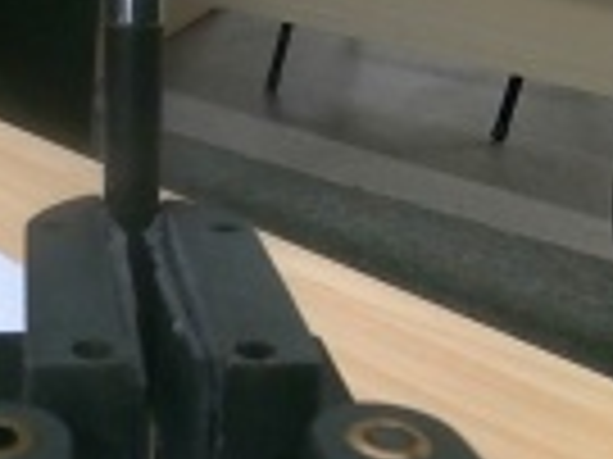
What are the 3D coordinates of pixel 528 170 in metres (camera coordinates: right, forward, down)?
(0.335, 1.713, -0.095)

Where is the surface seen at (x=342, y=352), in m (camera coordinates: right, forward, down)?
(0.011, 0.382, 0.045)

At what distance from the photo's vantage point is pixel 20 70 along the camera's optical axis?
1.21 m

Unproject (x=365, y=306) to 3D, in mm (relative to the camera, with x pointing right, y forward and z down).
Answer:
(20, 404, 30)

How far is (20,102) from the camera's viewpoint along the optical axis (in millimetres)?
1235

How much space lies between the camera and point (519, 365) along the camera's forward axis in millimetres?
385

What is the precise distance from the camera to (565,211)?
1626 mm

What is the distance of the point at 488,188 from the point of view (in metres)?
1.66

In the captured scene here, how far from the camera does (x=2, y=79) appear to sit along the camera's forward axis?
1190 millimetres

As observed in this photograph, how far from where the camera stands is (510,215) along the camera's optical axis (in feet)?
5.29

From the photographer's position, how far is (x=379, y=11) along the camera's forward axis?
1.48m

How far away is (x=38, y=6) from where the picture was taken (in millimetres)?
1205
